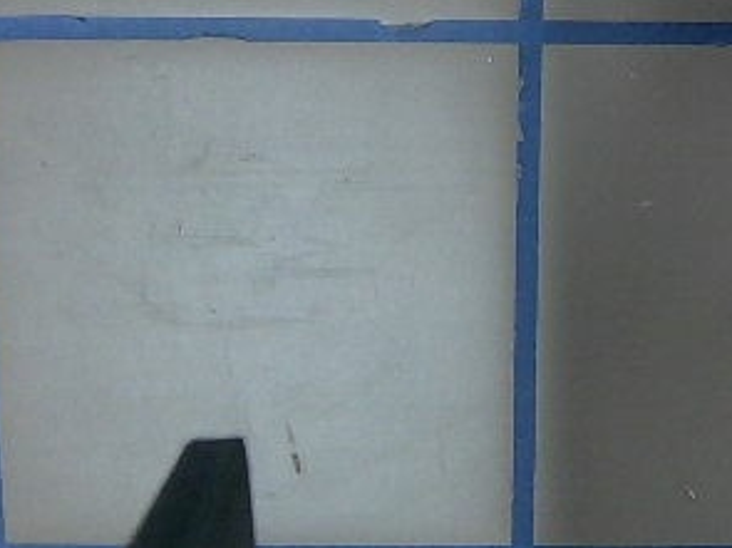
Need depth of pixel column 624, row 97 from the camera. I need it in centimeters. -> 47.7 cm
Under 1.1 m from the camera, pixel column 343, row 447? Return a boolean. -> True
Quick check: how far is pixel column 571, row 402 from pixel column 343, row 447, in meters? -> 0.103 m
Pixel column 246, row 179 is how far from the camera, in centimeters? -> 50.4 cm
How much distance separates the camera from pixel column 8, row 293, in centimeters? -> 52.8 cm
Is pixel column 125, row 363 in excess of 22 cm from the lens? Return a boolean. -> True
